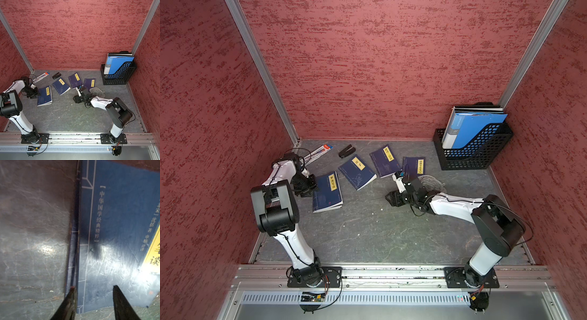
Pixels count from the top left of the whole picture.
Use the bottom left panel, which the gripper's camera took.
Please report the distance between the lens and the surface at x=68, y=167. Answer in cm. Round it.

about 9 centimeters

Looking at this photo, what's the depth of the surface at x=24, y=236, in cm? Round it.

about 11 centimeters

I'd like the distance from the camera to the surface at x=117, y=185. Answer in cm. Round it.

about 7 centimeters

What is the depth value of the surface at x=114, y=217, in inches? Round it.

about 3 inches

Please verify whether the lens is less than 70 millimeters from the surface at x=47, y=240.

no

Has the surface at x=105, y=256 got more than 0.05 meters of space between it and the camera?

yes

